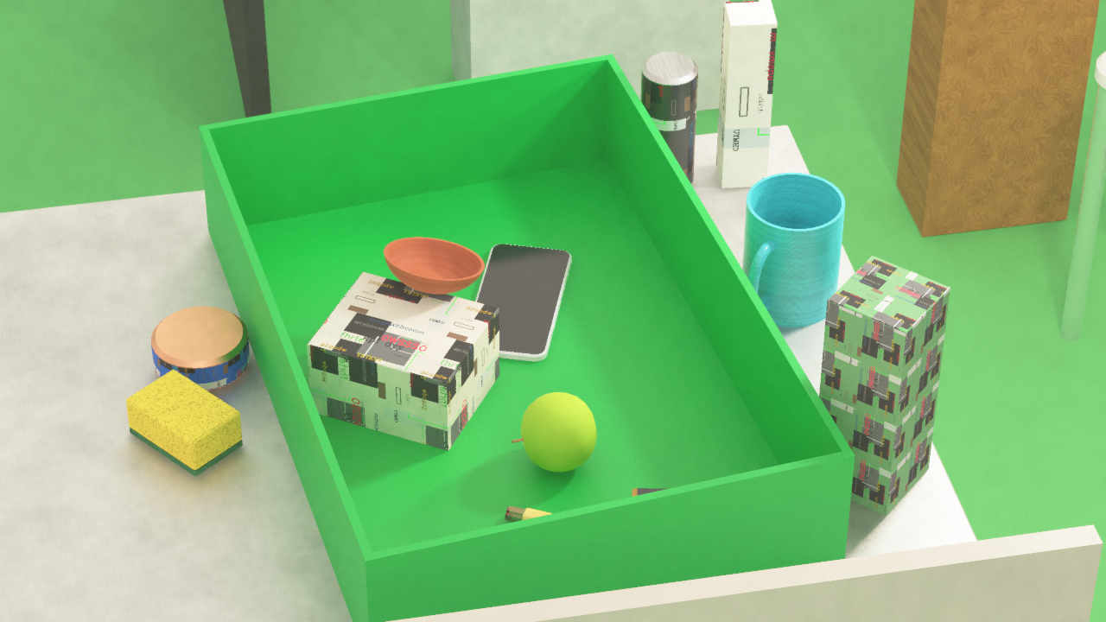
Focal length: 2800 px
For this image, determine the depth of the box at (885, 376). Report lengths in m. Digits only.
2.25
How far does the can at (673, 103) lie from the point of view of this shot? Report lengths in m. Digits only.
2.62
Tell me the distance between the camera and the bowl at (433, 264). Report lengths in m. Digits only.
2.48
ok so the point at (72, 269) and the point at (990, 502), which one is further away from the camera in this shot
point at (990, 502)
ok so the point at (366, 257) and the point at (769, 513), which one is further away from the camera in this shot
point at (366, 257)
